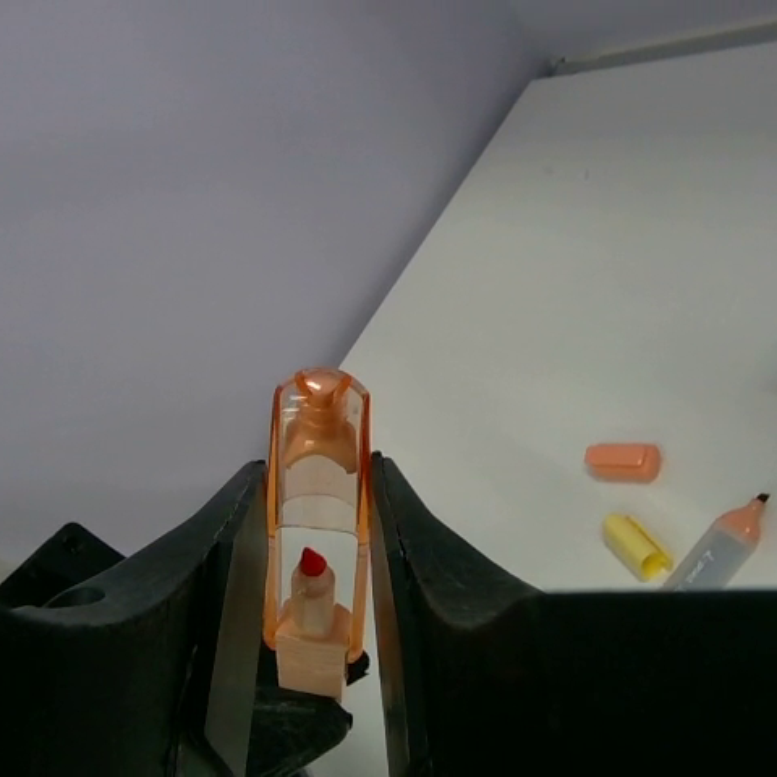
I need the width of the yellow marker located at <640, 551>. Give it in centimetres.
roughly 2.4 cm

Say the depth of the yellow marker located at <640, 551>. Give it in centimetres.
roughly 37.2 cm

